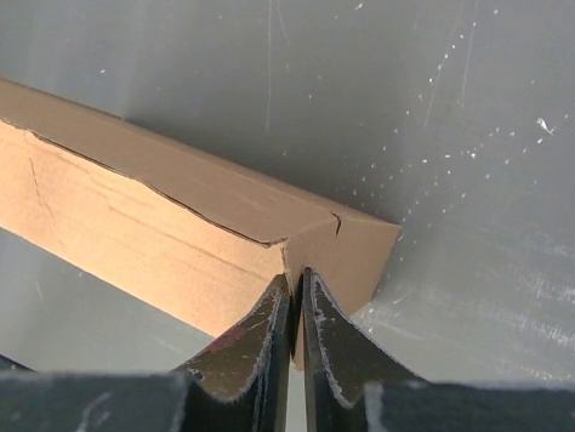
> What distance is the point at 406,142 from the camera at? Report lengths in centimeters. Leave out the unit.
34.3
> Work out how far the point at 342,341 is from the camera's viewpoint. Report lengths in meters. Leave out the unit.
0.091
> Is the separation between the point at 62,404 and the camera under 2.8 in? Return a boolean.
True
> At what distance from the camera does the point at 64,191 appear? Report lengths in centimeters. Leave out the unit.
20.8
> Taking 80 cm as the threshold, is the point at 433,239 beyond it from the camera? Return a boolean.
False
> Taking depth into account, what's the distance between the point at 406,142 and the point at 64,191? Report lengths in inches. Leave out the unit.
9.1
